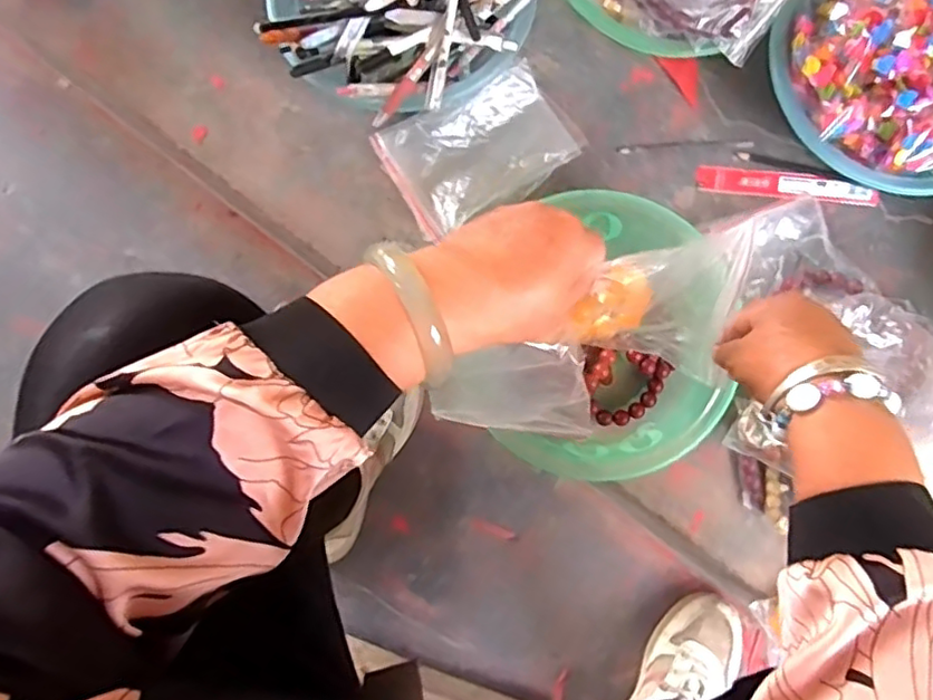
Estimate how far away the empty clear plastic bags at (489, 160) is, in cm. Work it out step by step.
Edges: (402, 198), (565, 119)
True size ~ 17.1 cm
Apparent size = sqrt((565 - 402)**2 + (198 - 119)**2) = 181 px
Focal length ~ 650 px
Depth = focal length * true size / apparent size = 650 * 17.1 / 181 = 61.4 cm
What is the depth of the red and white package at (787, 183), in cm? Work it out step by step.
Edges: (694, 177), (878, 194)
True size ~ 17.8 cm
Apparent size = sqrt((878 - 694)**2 + (194 - 177)**2) = 185 px
Depth = focal length * true size / apparent size = 650 * 17.8 / 185 = 62.5 cm
